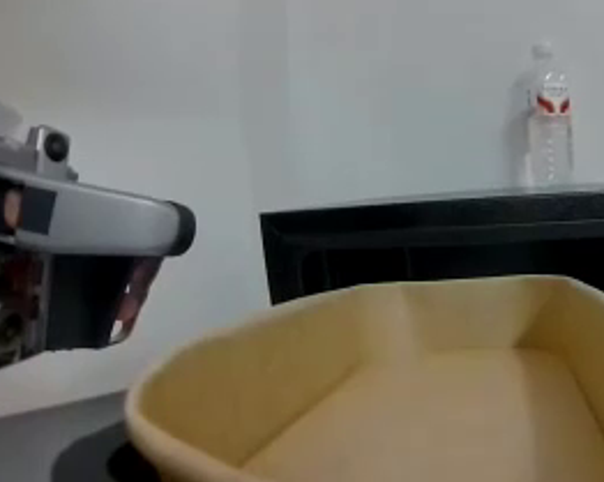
Input: Between point (187, 171) and point (595, 1), what's closest to the camera?
Output: point (595, 1)
Input: Point (538, 317): more than 3 inches from the lens or not? Reply YES or NO.
Output: YES
Input: Which is closer to where the photo was taken from, point (220, 282) or point (132, 146)?
Output: point (132, 146)
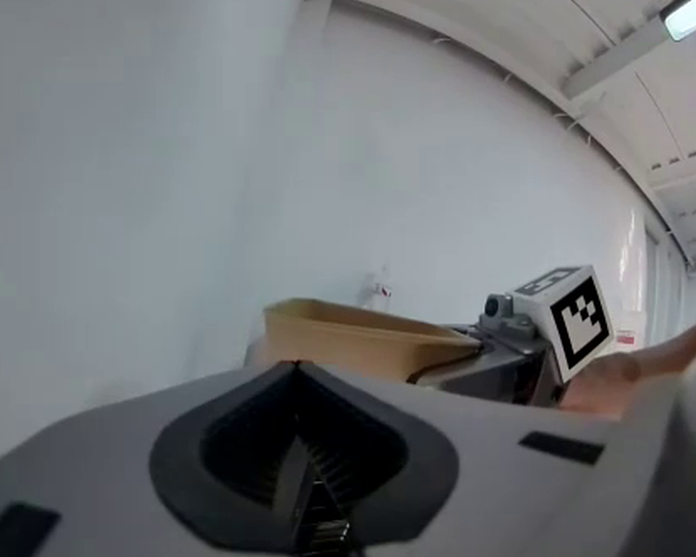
Input: Between the container at (353, 338) and point (210, 344), what's closest to the camera?
Output: the container at (353, 338)
Input: Point (413, 146): more than 100 inches from the lens or not? Reply YES or NO.
Output: NO
Input: Which is closer to where the photo was taken from, point (252, 259) or point (188, 165)?
Output: point (188, 165)
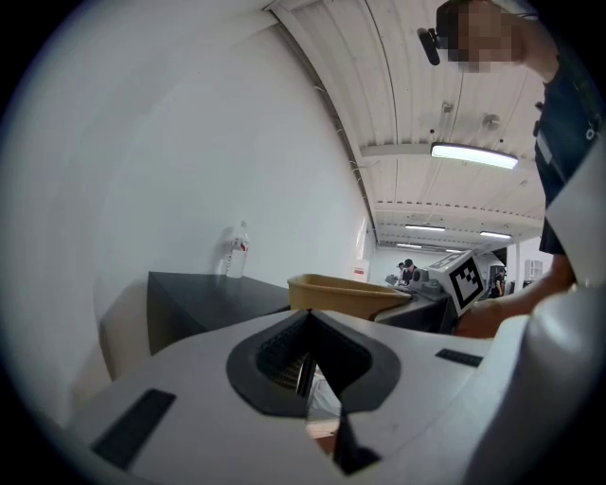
Input: Between point (236, 147) and point (418, 289), what's closest to the camera?
Output: point (418, 289)
Input: The container at (340, 295): more than 3 inches from the lens or not? Reply YES or NO.
Output: YES
Input: Which is closer to where the photo was taken from, point (225, 322) or point (377, 198)?
Output: point (225, 322)
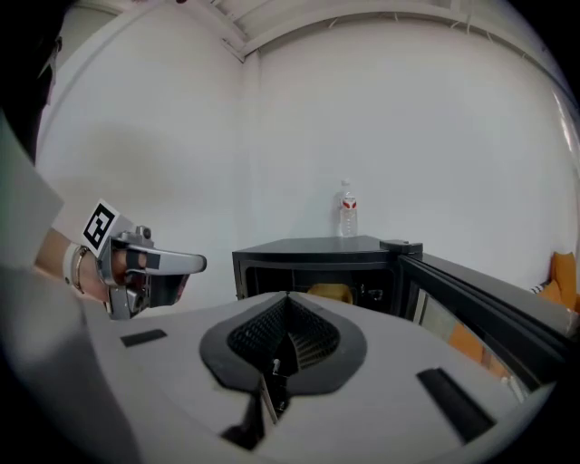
Input: Between point (294, 179) and point (236, 245), what's closest to the camera?
Output: point (294, 179)
Input: Point (170, 153): more than 10 inches from the lens or not? Reply YES or NO.
Output: YES
Input: Which is closer to where the photo was taken from, point (201, 187) or point (393, 265)?
Output: point (393, 265)
